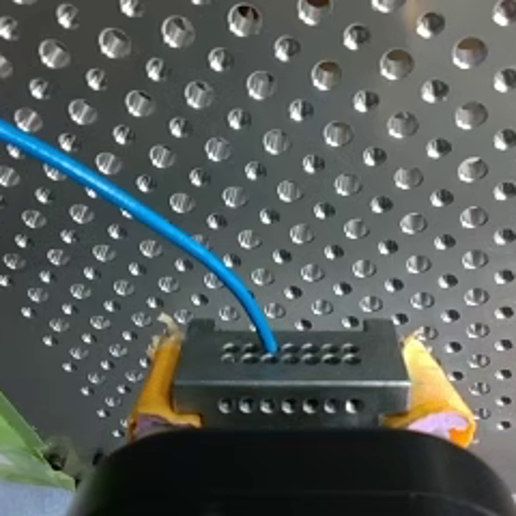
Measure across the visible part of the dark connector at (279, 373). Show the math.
Physical size ≈ 4.1 cm
Edge pixels: (175, 373), (405, 373)
Size in pixels = 405 − 175 = 230 px
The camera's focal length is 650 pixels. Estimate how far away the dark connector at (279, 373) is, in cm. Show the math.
Distance from the camera = focal length × physical size ÷ size in pixels = 650 × 4.1 ÷ 230 = 11.6 cm
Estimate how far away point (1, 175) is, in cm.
23.6
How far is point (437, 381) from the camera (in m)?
0.121
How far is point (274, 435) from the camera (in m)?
0.084
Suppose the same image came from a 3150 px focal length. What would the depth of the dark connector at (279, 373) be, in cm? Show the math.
Distance from the camera = focal length × physical size ÷ size in pixels = 3150 × 4.1 ÷ 230 = 56.2 cm
